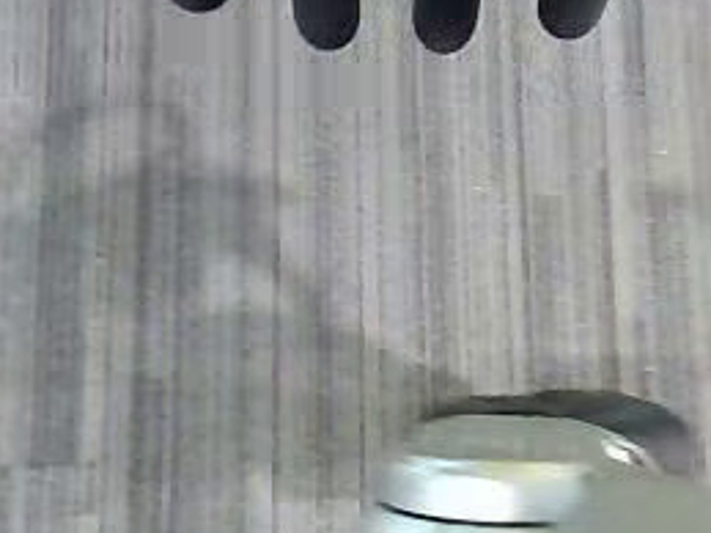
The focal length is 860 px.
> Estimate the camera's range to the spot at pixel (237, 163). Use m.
Roughly 0.583 metres.
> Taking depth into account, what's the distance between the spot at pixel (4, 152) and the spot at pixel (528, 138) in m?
roughly 0.353 metres
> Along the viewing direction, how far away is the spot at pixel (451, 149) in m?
Estimated at 0.595 metres.
